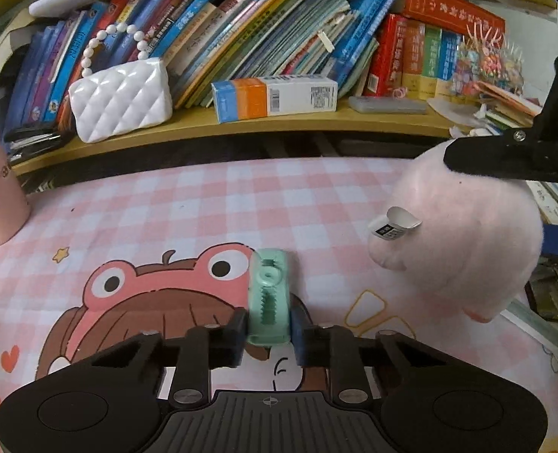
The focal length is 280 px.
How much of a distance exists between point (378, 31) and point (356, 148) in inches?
7.18

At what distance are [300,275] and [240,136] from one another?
216 millimetres

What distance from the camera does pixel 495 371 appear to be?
0.13m

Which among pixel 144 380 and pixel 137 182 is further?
pixel 137 182

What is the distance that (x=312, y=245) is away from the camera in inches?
8.54

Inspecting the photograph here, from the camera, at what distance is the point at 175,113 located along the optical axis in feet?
1.08

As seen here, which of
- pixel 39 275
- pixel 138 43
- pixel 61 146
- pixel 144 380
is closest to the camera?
pixel 144 380

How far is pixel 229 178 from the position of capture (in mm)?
288

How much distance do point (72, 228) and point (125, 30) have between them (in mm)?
243

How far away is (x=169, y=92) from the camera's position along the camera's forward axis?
31.6 centimetres

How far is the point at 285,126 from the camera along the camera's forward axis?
315 mm

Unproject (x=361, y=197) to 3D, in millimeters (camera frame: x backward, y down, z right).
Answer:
(-264, -28, 79)

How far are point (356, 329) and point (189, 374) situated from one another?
122mm

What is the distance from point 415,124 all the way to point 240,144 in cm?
23.1

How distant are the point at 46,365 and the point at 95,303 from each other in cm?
6.4

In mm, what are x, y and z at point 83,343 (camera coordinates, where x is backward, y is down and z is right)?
(-146, 78, -134)

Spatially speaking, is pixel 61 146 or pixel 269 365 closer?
pixel 269 365

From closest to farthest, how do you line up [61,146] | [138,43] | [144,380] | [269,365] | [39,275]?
[144,380]
[269,365]
[39,275]
[138,43]
[61,146]

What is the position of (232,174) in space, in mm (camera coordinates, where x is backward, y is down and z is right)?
(-293, -55, -49)

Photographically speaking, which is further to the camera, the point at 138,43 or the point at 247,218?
the point at 138,43

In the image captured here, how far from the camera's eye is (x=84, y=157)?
0.32m

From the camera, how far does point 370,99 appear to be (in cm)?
34.6

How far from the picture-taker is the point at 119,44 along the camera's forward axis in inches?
10.54
